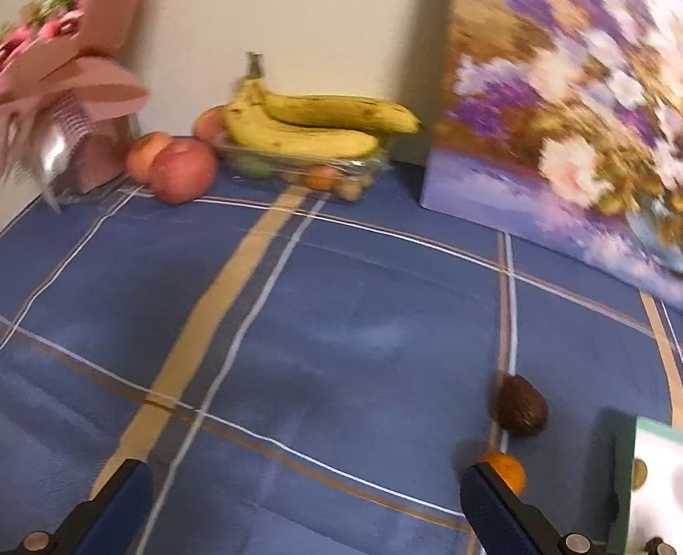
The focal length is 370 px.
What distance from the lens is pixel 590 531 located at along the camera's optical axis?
16.8cm

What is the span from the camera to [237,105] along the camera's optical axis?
37.6 cm

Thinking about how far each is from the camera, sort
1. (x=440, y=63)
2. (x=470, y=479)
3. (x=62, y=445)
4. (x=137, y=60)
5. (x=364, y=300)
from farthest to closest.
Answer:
(x=137, y=60)
(x=440, y=63)
(x=364, y=300)
(x=62, y=445)
(x=470, y=479)

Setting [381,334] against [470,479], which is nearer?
[470,479]

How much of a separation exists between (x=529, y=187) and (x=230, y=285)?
30.9 cm

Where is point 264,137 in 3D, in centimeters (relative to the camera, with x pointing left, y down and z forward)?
(7.6, -15.0, 36.7)

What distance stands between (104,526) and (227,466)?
0.149 m

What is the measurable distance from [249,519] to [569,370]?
0.265 meters

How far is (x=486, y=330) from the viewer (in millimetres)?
279

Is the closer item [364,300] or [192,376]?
[192,376]

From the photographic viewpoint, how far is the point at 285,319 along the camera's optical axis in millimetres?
274

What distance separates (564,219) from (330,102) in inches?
10.82

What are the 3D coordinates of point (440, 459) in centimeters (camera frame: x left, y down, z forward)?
(-6.5, 11.2, 20.7)

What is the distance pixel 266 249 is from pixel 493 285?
0.206m

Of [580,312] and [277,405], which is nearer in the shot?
[277,405]

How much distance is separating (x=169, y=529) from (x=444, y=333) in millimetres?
235

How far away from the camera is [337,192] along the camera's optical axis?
1.273 ft

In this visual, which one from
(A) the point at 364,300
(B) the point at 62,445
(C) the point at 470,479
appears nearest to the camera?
(C) the point at 470,479

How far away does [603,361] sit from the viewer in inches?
10.46

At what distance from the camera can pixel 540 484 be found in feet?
0.641

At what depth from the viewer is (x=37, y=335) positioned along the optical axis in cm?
25.0

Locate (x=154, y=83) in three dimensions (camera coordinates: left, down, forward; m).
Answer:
(0.264, -0.309, 0.453)

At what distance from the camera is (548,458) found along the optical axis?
0.208 meters
